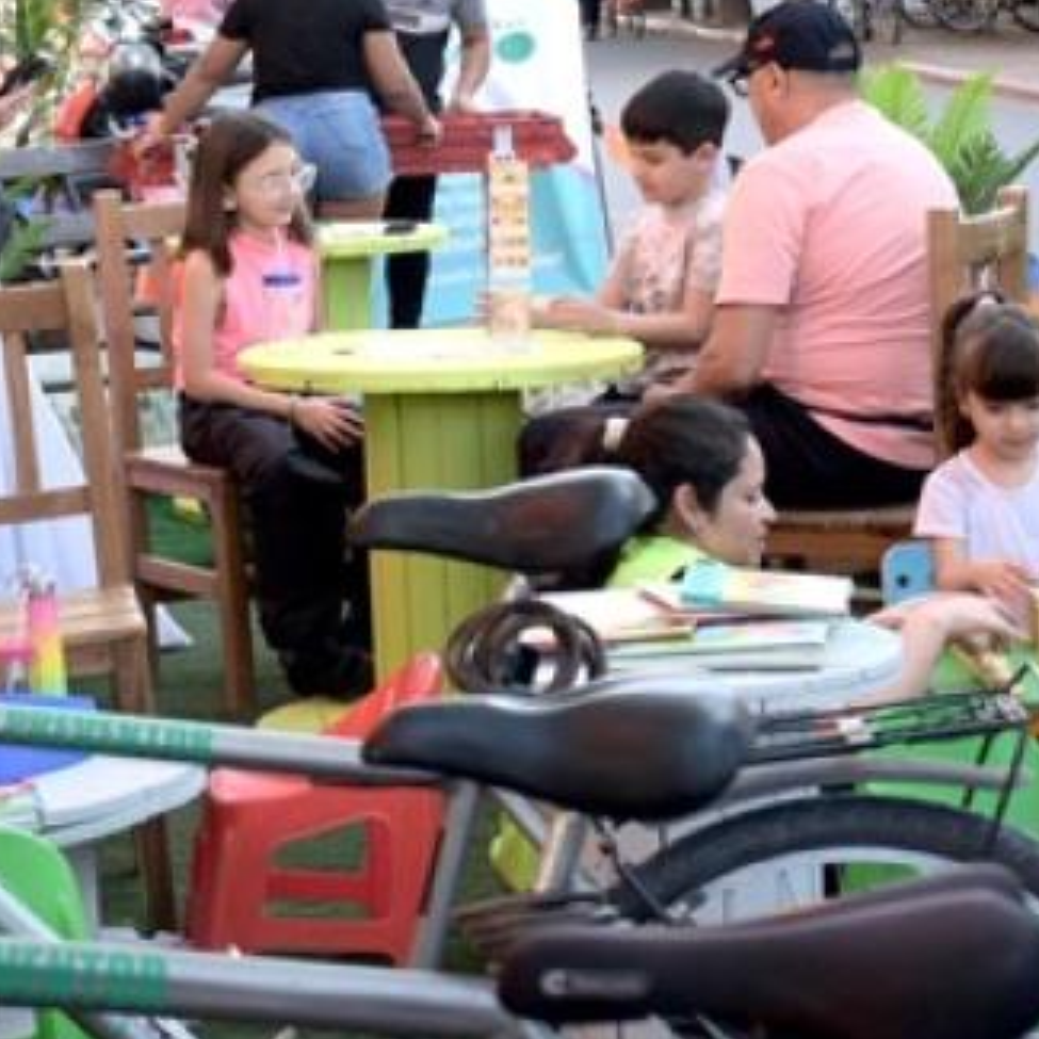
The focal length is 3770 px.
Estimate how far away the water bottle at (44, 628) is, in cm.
579.7
